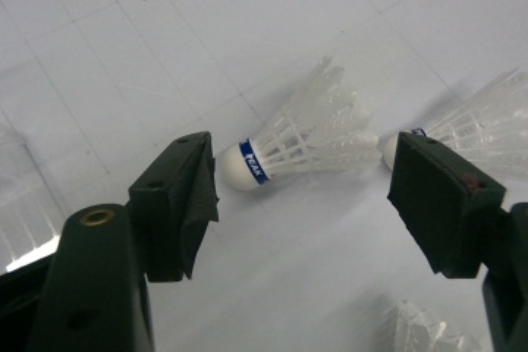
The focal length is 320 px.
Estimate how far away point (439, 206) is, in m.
0.084
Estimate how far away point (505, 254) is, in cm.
6.9
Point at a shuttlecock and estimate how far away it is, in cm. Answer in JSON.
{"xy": [502, 132], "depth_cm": 16.2}
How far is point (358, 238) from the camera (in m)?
0.182
